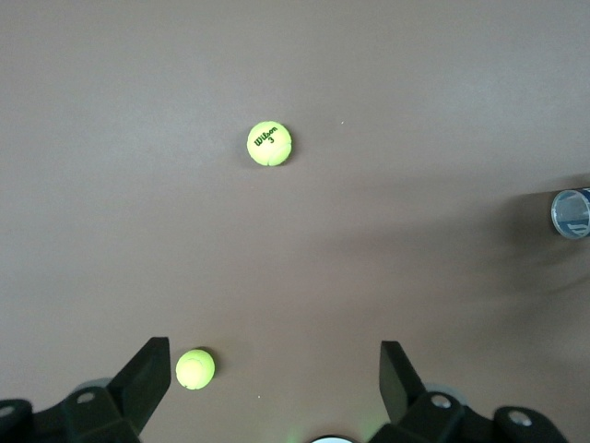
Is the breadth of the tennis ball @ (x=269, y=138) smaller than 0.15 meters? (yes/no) yes
